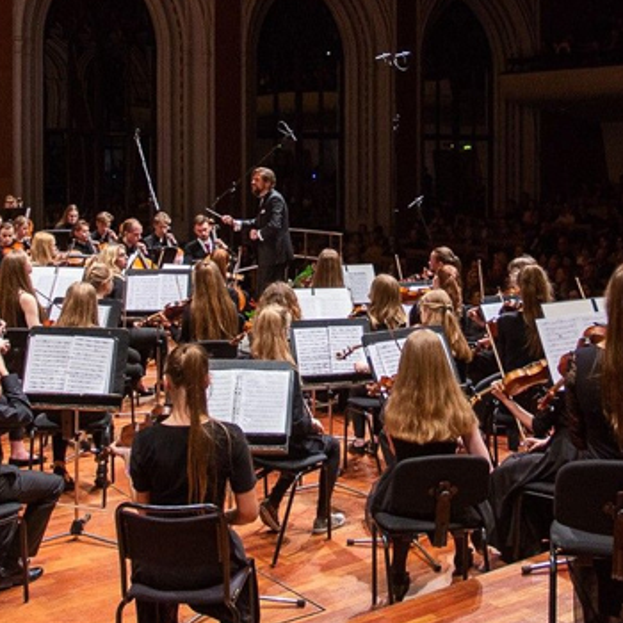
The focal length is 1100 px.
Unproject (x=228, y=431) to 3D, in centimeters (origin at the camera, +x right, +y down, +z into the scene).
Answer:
(-34, 48, 460)

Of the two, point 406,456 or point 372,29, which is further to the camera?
point 372,29

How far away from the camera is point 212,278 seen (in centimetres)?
772

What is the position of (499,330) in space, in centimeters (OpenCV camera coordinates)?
(124, 11, 748)

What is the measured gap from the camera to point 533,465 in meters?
5.52

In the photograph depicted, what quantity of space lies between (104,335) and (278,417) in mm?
1140

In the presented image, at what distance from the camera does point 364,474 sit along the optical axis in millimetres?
7803

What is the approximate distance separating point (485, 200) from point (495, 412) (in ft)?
46.8

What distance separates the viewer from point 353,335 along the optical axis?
7.09m

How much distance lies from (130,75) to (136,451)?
43.9 feet

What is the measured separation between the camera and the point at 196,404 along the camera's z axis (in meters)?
4.47

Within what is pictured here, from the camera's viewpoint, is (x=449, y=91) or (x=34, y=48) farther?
(x=449, y=91)

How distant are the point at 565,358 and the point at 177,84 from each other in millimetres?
13478

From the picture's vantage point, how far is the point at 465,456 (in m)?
5.05

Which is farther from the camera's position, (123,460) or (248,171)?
(248,171)

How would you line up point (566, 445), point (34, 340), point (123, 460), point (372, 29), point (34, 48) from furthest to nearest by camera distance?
point (372, 29) > point (34, 48) > point (123, 460) > point (34, 340) > point (566, 445)

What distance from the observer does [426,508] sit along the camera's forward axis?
5.10 metres

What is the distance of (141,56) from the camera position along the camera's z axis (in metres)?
17.1

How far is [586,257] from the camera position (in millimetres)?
14439

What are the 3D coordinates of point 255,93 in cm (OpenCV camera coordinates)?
(-92, -359, 1792)

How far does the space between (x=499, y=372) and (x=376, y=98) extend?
12.5 m

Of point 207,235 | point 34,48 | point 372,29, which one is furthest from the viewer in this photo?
point 372,29

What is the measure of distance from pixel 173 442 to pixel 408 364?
1.33 metres
